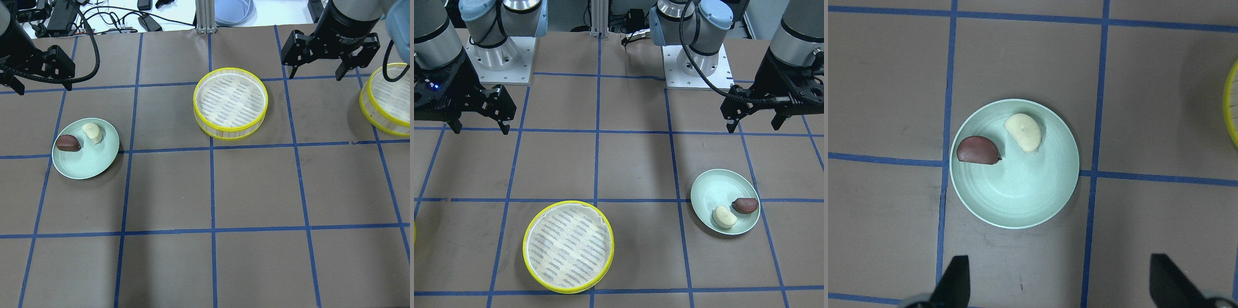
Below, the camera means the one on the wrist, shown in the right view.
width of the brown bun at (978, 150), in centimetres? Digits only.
4.2
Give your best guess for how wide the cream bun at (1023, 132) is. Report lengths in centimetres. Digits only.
4.3
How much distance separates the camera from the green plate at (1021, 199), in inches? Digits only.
18.9
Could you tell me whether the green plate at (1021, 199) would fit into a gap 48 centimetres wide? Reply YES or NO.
YES.
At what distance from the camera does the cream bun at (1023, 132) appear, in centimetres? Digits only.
44.2
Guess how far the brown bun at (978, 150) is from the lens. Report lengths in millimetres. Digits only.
446
